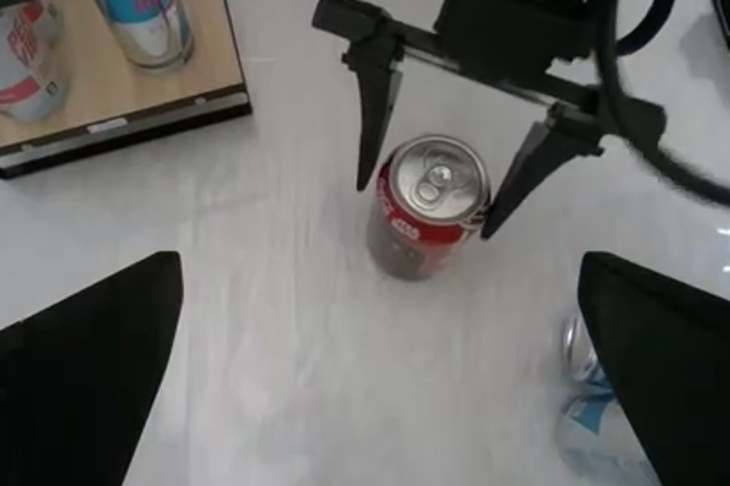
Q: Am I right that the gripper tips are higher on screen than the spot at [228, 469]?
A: Yes.
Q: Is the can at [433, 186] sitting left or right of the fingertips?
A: Right.
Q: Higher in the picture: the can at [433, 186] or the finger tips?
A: The can at [433, 186].
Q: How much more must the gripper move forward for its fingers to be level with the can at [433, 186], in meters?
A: 0.196 meters.
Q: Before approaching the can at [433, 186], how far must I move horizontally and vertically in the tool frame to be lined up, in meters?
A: Right by 0.050 meters, then down by 0.057 meters.
